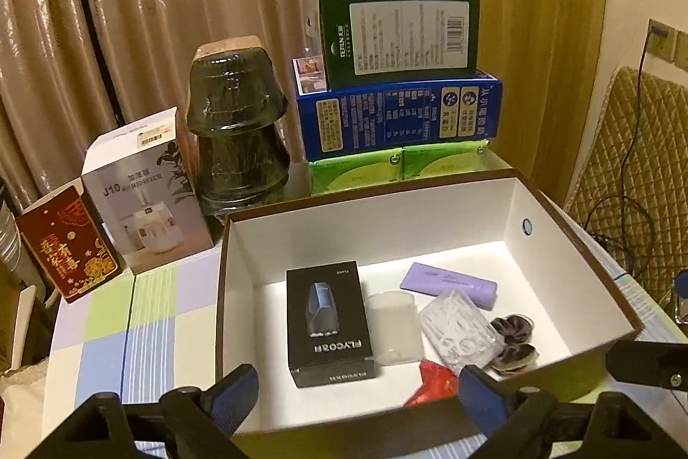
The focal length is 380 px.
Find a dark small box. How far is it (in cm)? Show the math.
Location: (328, 332)
Opposite edges: (287, 331), (366, 318)
Size in the image = √((366 - 287)² + (331 - 318)²) = 80 px
Actual size ≈ 7.8 cm
Depth = focal length · actual size / size in the image = 380 · 7.8 / 80 = 37.0 cm
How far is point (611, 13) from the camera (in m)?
0.624
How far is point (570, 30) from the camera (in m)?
0.654
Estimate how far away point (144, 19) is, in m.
0.957
